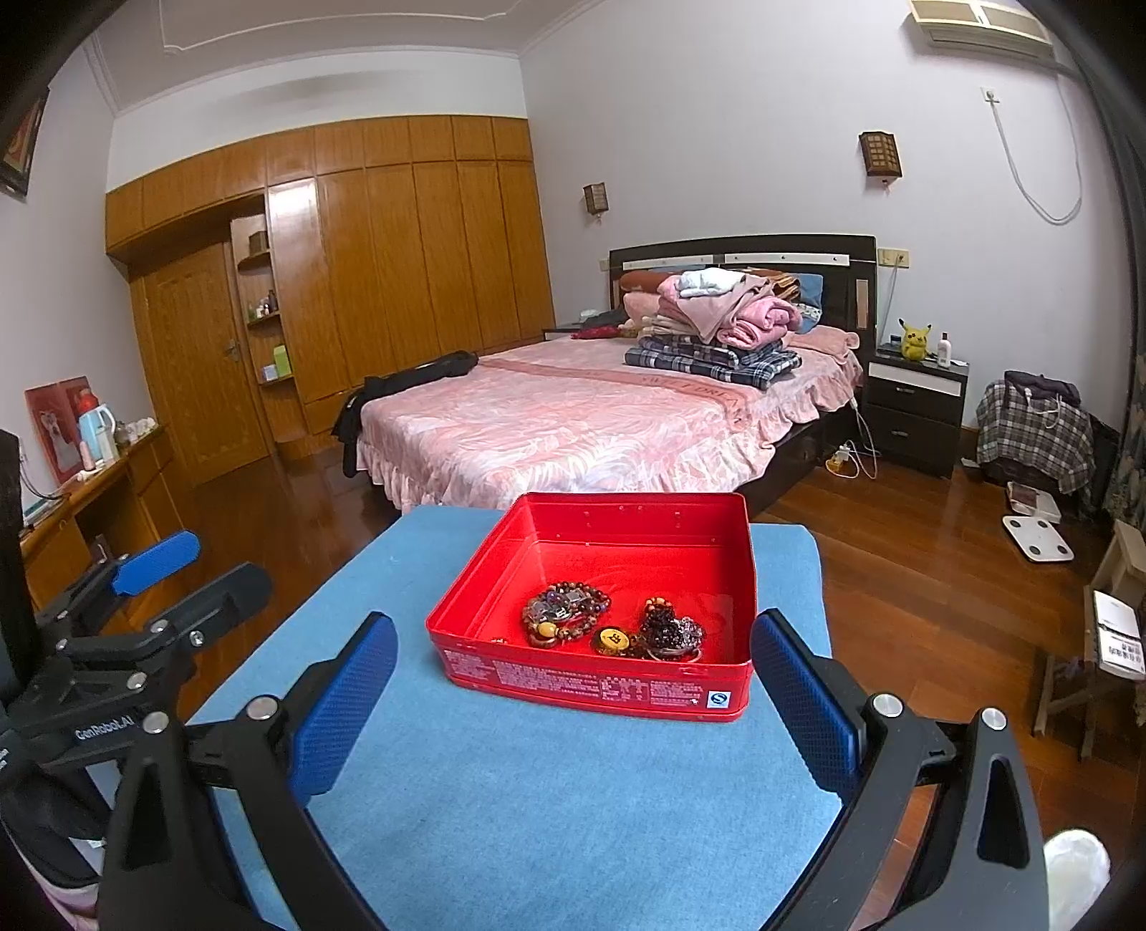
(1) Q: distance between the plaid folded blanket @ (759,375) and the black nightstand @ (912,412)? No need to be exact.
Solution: About 888 mm.
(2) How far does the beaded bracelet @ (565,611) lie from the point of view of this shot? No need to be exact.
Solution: About 386 mm.
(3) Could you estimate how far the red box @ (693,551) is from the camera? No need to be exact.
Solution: About 469 mm.
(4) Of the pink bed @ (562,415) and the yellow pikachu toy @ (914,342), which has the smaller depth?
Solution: The pink bed.
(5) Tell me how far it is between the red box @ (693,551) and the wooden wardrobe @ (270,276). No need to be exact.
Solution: About 3489 mm.
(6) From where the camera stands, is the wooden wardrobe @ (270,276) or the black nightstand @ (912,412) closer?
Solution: The black nightstand.
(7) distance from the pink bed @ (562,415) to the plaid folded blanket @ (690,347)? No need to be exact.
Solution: About 589 mm.
